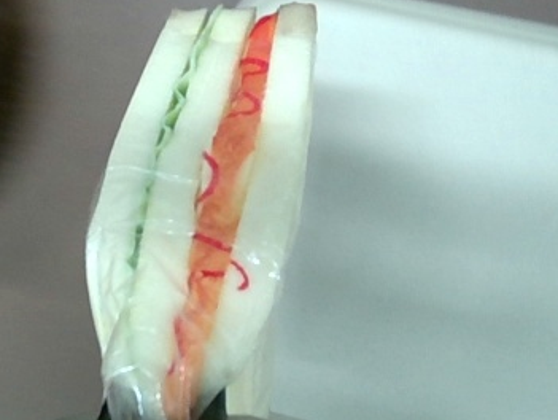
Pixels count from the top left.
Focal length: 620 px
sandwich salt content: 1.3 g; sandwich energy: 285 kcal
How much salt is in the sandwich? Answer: The sandwich contains 1.3 g of salt.
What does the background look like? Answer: Plain pale and grey-brown surfaces
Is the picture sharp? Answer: No, it looks rather soft and low in resolution.
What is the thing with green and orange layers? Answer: It looks like a sandwich in clear wrapping.
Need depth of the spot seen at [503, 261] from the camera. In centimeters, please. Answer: ~34.7 centimeters
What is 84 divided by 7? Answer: 84 divided by 7 is 12.
